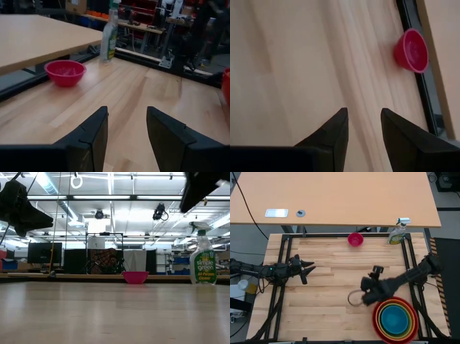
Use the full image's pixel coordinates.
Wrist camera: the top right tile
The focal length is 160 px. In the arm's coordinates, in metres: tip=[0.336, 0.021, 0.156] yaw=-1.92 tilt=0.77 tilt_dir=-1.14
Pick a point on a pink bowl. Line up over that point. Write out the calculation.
Pink bowl: at (412, 49)
Where the gripper would land: (295, 110)
Error right in the image ≈ 0.308 m
Error up in the image ≈ 0.169 m
Image right, in the arm's axes = (cos(yaw), sin(yaw)) = (cos(-1.92), sin(-1.92)) = (-0.342, -0.940)
Image up, in the arm's axes = (-sin(yaw), cos(yaw)) = (0.940, -0.342)
Move = error right * image right + error up * image up = 0.308 * (-0.342, -0.940) + 0.169 * (0.940, -0.342) = (0.054, -0.347) m
New position = tip + move = (0.336, 0.021) + (0.054, -0.347) = (0.390, -0.326) m
Distance to move = sqrt(0.054^2 + (-0.347)^2) = 0.351 m
Lined up already (within 0.02 m)? 0.351 >= 0.02, so no
